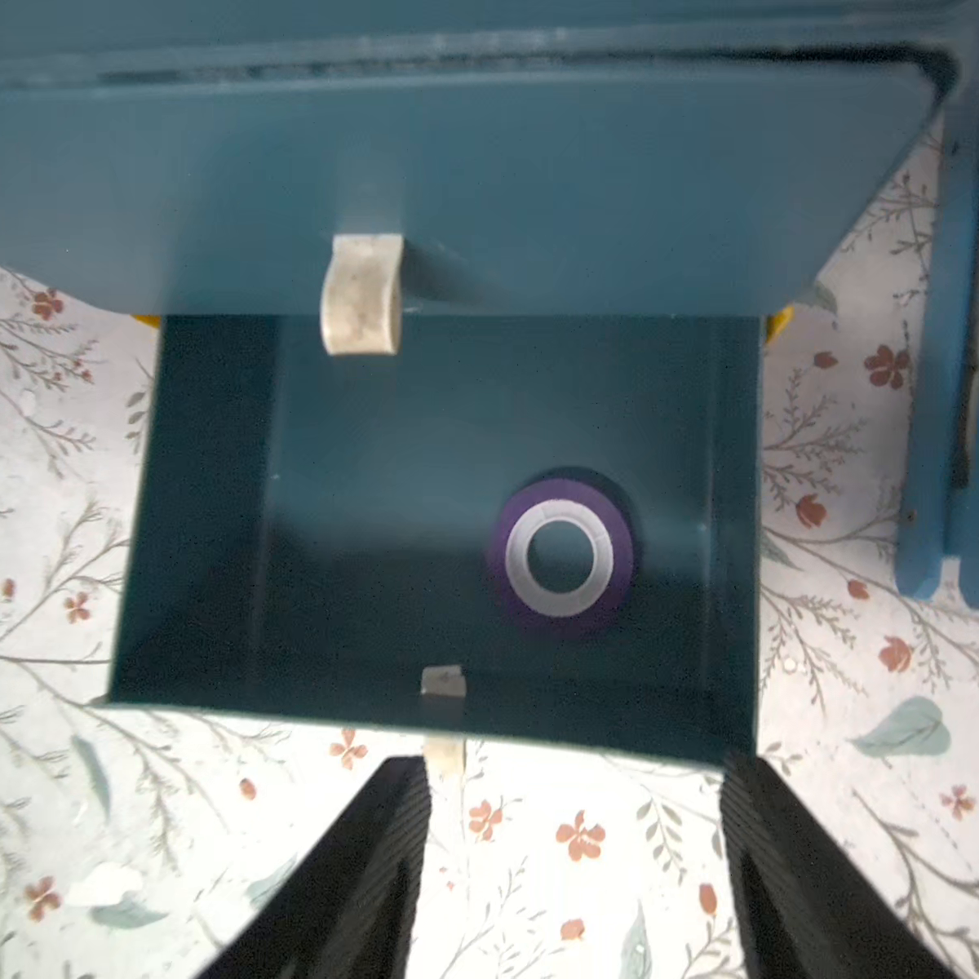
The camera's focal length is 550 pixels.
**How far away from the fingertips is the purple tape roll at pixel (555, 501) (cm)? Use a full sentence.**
The gap between the jaw tips and the purple tape roll at pixel (555, 501) is about 12.0 cm.

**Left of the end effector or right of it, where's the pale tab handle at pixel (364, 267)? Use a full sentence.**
Relative to the gripper, the pale tab handle at pixel (364, 267) is on the left.

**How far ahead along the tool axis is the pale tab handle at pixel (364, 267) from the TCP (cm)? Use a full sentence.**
Projected onto the approach axis, the distance from the fingertips to the pale tab handle at pixel (364, 267) comes to 4.9 cm.

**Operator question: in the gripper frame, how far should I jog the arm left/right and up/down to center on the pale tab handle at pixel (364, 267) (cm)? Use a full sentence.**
In the end effector's frame, pointing the fingers straight at the pale tab handle at pixel (364, 267) calls for a shift of 4.1 cm left and 7.5 cm up.

